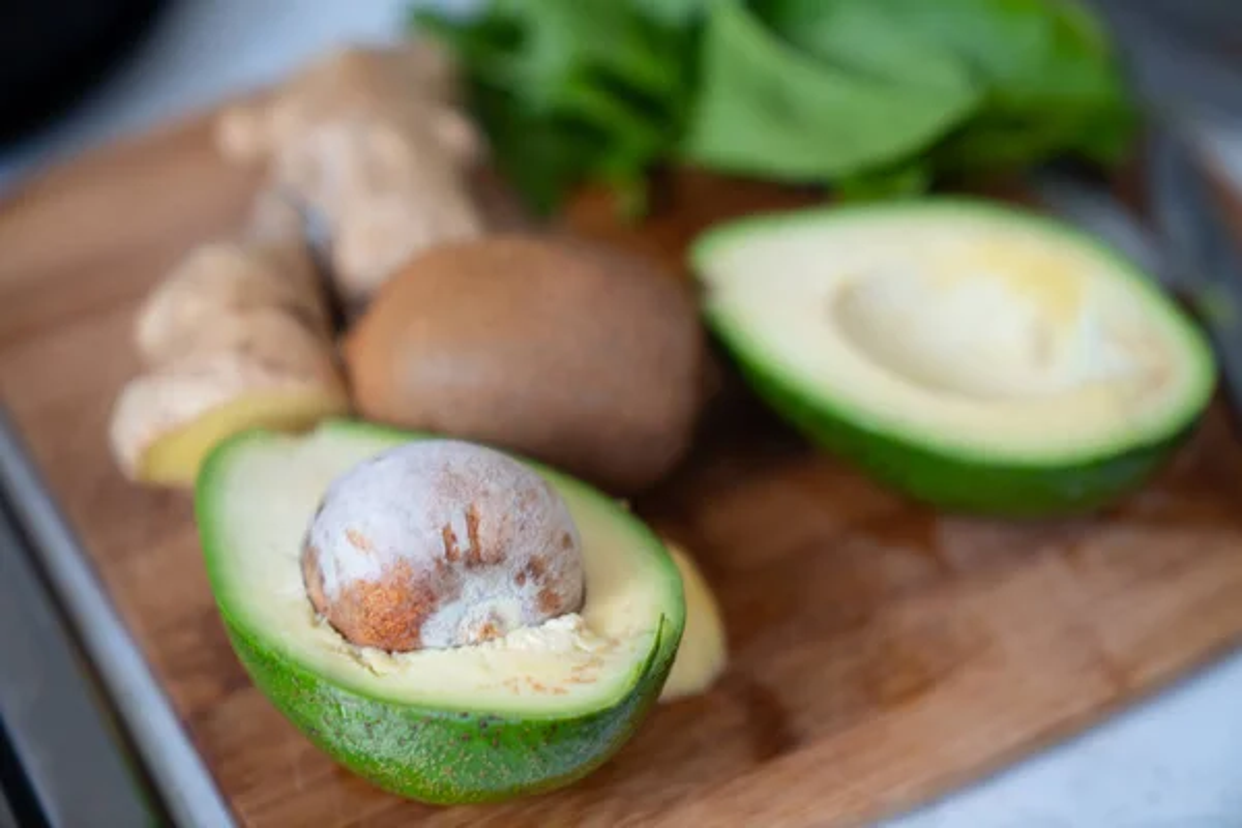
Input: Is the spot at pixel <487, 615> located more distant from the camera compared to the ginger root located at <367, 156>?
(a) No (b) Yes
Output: (a) No
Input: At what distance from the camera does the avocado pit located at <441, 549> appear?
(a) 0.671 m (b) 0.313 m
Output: (b) 0.313 m
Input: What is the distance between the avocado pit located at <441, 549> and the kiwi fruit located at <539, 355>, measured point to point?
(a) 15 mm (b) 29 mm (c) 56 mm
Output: (c) 56 mm
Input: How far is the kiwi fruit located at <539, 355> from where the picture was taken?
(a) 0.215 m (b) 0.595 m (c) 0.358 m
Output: (c) 0.358 m
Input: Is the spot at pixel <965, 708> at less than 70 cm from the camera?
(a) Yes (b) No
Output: (a) Yes
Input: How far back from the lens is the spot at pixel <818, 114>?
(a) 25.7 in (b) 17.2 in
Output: (b) 17.2 in
